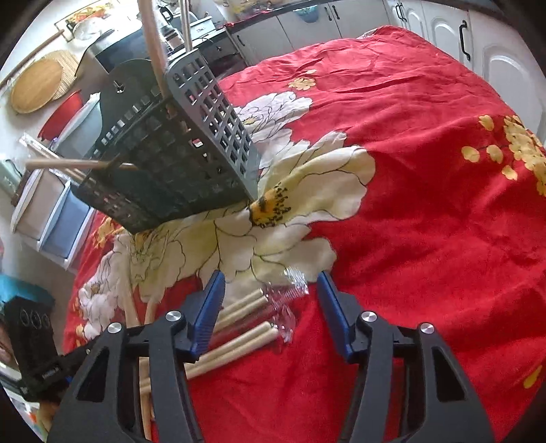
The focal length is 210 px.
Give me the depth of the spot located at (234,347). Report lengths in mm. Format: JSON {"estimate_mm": 108}
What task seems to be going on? Picking up wooden-handled utensils
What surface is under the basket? A red floral tablecloth
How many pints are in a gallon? There are 8 pints in a gallon.
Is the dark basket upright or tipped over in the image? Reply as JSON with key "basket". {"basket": "upright"}
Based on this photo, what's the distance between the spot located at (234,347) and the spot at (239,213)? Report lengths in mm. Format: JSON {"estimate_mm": 90}
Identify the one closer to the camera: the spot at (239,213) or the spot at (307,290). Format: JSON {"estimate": "spot at (307,290)"}
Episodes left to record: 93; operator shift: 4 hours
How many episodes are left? There are 93 episodes left to record.
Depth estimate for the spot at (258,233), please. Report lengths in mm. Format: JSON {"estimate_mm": 144}
